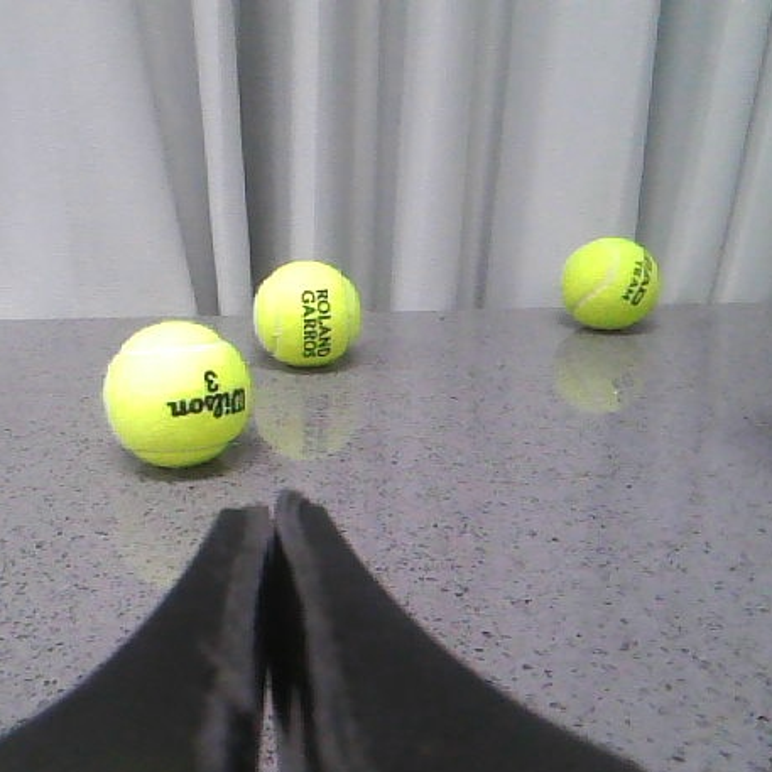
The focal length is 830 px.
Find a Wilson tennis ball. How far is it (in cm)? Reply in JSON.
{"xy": [178, 392], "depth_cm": 35.8}
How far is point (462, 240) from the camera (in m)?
0.656
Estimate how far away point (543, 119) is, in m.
0.616
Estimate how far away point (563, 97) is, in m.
0.611
